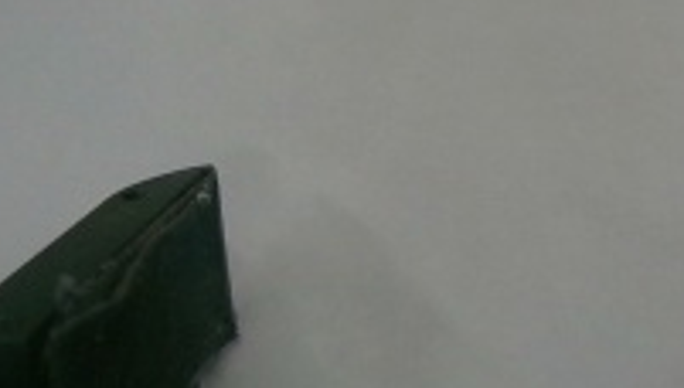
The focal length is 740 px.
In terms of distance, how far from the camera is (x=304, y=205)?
0.118m

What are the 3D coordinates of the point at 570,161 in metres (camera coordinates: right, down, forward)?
(0.036, -0.005, 0.112)

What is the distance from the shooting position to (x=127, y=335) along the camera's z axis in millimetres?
75

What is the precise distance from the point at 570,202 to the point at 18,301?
7.4 centimetres

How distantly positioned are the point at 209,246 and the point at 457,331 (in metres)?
0.037

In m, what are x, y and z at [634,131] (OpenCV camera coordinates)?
(0.047, -0.010, 0.112)

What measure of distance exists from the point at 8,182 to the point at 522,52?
79 millimetres

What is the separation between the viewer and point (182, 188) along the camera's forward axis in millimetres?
89

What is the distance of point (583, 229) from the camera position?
0.107 meters

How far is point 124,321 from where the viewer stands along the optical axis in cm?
7.5

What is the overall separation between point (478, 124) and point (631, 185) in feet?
0.086

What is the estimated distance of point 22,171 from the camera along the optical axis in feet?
0.374

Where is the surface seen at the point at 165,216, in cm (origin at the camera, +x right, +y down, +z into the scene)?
(-1.8, 0.2, 8.3)

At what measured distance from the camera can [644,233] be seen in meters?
0.105

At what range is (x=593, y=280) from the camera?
0.342ft

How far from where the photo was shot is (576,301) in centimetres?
10.4

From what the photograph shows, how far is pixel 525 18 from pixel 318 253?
2.09 inches
